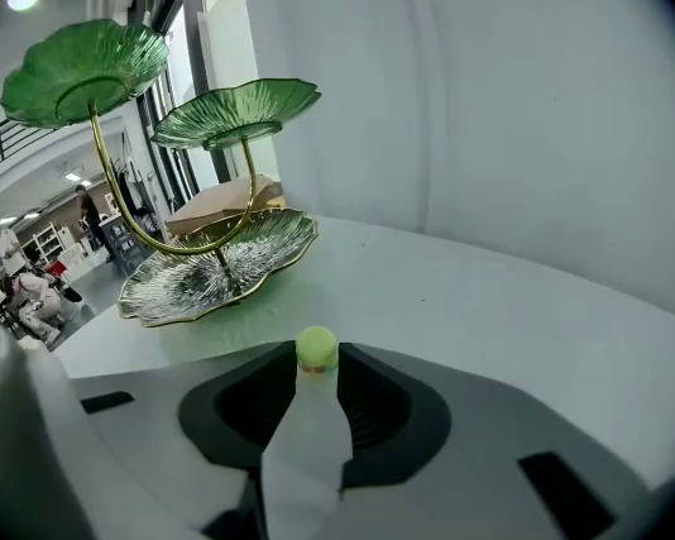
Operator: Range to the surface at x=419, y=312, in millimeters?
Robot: Roughly 168 mm
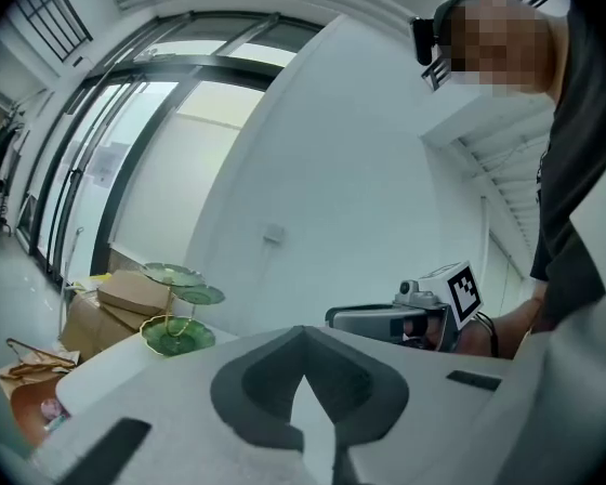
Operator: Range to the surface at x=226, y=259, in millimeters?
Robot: Roughly 743 mm
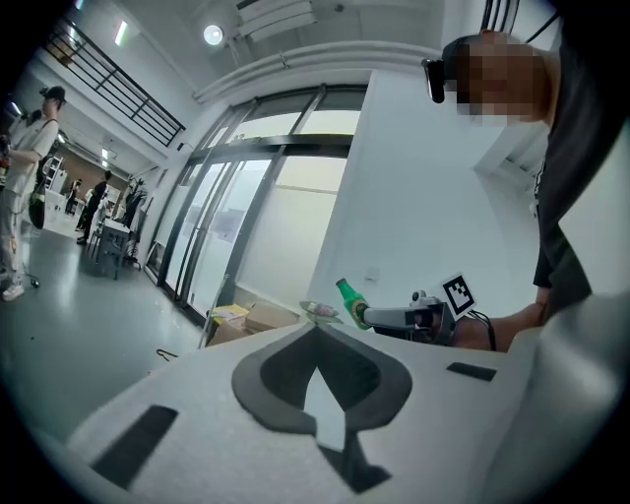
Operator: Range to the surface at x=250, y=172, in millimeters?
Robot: Roughly 1872 mm
